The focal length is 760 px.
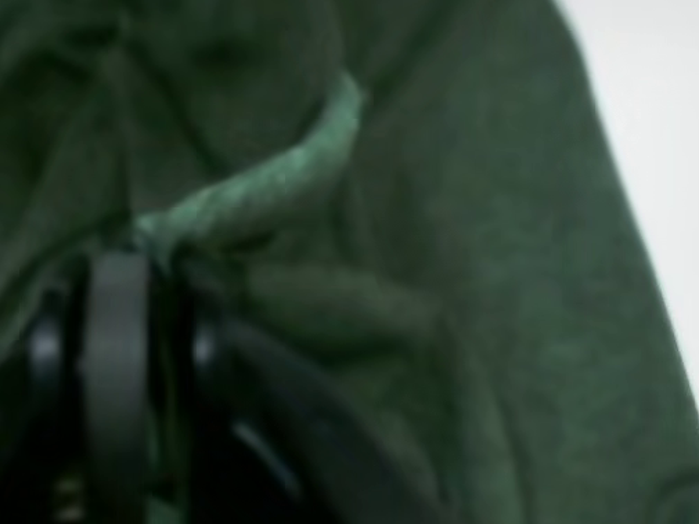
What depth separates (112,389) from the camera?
0.284ft

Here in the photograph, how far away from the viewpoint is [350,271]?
0.590 ft

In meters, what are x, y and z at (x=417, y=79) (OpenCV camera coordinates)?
(0.014, -0.042, 0.189)

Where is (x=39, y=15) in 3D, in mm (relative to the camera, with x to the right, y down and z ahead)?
(-84, -67, 202)

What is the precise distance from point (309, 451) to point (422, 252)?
0.106 metres

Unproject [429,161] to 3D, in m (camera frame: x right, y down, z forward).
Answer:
(0.017, -0.022, 0.185)

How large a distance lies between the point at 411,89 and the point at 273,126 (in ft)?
0.108

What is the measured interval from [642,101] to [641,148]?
0.034 feet

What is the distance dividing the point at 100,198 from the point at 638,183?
12.3cm

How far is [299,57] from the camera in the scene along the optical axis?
192mm

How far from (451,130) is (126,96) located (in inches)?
3.16

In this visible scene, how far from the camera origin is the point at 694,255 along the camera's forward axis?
0.577ft

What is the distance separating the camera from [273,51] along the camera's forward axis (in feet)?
0.632

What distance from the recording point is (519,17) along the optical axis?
0.190 meters

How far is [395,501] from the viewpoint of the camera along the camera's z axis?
0.239ft

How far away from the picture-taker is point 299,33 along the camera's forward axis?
0.633ft

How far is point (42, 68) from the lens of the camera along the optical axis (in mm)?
198

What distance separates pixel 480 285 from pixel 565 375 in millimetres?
26
